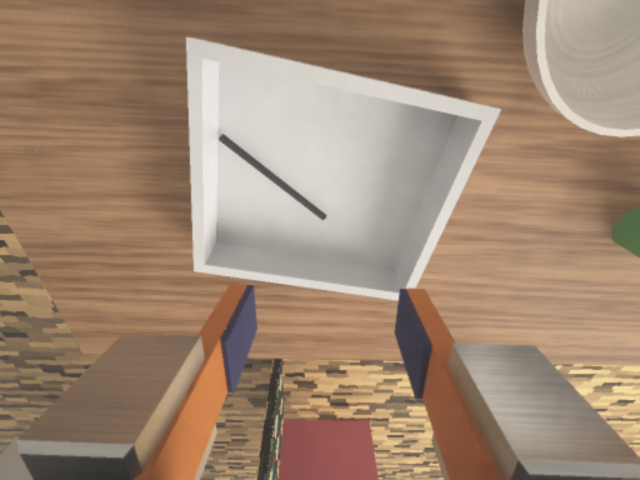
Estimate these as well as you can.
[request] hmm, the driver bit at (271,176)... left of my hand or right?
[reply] left
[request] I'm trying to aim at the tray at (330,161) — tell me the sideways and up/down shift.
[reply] right 0.001 m and up 0.031 m
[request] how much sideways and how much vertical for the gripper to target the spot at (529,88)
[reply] right 0.109 m and up 0.071 m
